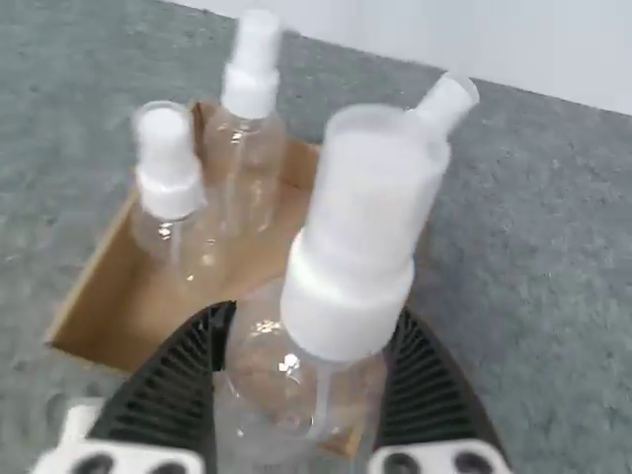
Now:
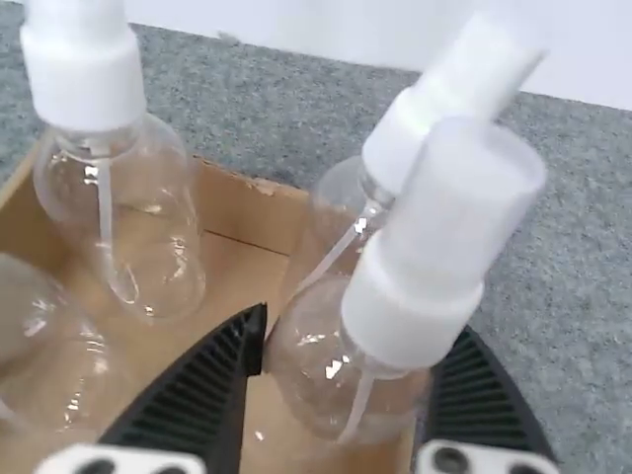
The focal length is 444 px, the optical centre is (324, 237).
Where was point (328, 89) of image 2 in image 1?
[363, 77]
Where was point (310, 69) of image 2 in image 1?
[351, 60]
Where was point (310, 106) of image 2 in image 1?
[349, 89]
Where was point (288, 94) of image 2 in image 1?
[333, 79]
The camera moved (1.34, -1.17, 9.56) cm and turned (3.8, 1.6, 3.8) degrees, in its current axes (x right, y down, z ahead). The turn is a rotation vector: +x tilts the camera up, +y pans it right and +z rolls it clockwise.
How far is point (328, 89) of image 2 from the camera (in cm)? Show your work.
Match in image 1: (363, 77)
Lens distortion: small
With the camera's turn undone = (363, 77) rotated by (-3.8, -1.6, -3.8) degrees = (340, 108)
Shift in y = 108 − 89 = 19 px
Pixels from centre = 108 − 237 = -129 px
Depth = (focal length × move down − pixels from centre × move ahead) / shift = (444 × (-1.17) − (-129) × 9.56) / 19 = (-519.48 − (-1233.24)) / 19 = 713.76 / 19 = 37.6 cm
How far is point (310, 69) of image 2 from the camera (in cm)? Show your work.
Match in image 1: (351, 60)
Lens distortion: small
With the camera's turn undone = (351, 60) rotated by (-3.8, -1.6, -3.8) degrees = (328, 92)
Shift in y = 92 − 69 = 23 px
Pixels from centre = 92 − 237 = -145 px
Depth = (focal length × move down − pixels from centre × move ahead) / shift = (444 × (-1.17) − (-145) × 9.56) / 23 = (-519.48 − (-1386.2)) / 23 = 866.72 / 23 = 37.7 cm
